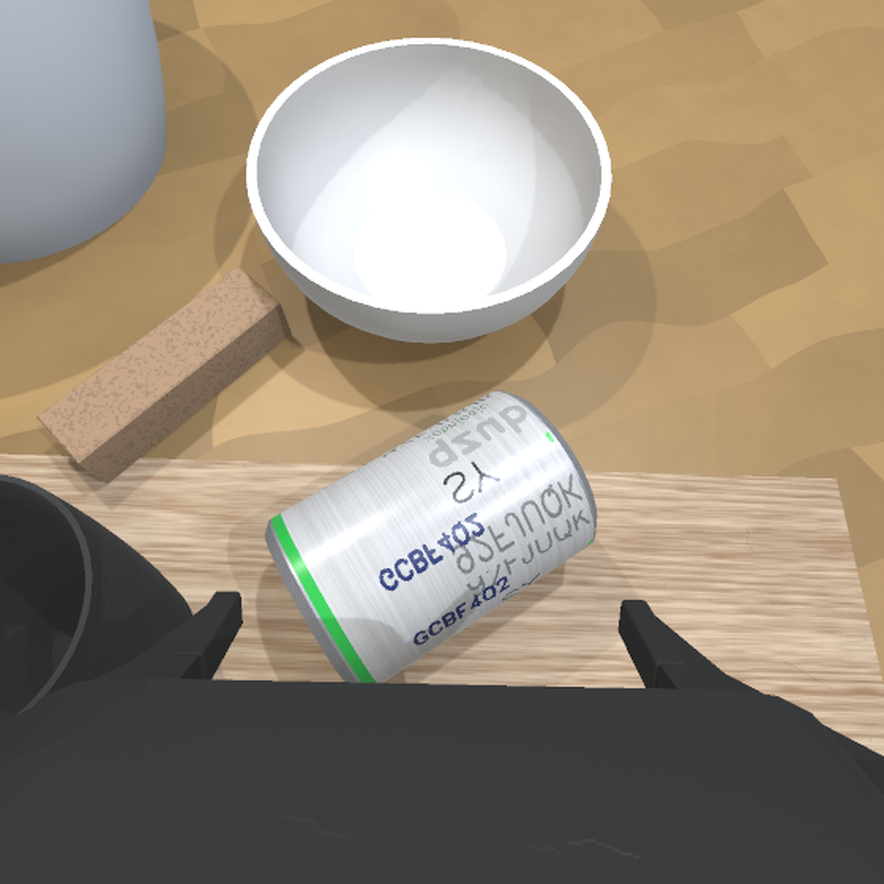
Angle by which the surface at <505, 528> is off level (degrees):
31
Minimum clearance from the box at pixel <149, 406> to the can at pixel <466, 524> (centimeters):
8
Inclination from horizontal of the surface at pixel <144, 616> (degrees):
86
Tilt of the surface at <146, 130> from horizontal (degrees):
76
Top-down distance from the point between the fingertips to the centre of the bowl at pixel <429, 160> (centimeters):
21
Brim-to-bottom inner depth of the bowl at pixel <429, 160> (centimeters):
6
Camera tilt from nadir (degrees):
23
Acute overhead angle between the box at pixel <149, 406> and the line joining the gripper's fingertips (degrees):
48
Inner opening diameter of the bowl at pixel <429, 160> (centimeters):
16
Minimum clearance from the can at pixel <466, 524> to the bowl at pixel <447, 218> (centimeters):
3
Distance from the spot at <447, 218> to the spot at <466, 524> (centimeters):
20
